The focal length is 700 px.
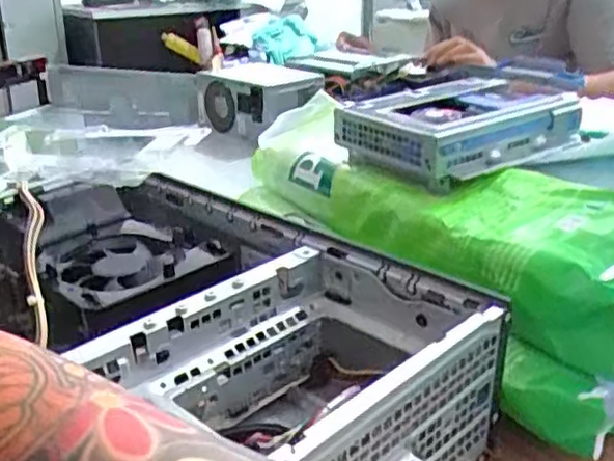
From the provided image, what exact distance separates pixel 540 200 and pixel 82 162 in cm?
36.1

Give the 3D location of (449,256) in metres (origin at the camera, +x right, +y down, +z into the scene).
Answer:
(0.091, 0.017, 0.450)

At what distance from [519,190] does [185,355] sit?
10.15 inches

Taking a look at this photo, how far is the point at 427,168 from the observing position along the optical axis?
500 mm

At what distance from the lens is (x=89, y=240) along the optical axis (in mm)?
522

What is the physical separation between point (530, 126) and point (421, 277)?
0.679 feet

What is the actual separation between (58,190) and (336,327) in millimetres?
277

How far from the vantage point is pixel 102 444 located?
20.0cm

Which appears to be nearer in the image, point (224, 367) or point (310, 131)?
point (224, 367)

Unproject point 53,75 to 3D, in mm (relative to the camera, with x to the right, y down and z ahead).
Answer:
(-545, -333, 1472)

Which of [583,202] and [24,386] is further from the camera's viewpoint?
[583,202]

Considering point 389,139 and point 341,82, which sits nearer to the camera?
point 389,139

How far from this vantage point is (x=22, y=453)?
204 mm

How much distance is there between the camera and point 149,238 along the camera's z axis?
52.1 cm

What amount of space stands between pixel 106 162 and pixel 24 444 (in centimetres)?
40.2

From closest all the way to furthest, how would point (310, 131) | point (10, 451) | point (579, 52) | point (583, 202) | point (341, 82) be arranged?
1. point (10, 451)
2. point (583, 202)
3. point (310, 131)
4. point (341, 82)
5. point (579, 52)

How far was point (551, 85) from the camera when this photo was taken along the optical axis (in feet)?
2.03

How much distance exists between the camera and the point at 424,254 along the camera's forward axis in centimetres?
46.5

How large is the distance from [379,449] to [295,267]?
0.506 feet

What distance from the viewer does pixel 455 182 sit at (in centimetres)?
51.1

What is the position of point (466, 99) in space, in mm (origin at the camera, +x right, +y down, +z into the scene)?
(133, -110, 590)

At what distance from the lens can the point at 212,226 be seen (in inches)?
20.40

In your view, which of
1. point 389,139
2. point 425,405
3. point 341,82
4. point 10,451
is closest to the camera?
point 10,451
